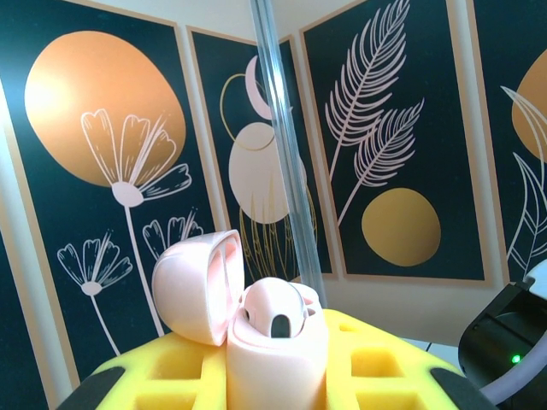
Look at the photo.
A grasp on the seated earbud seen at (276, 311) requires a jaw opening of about 1.3 cm.
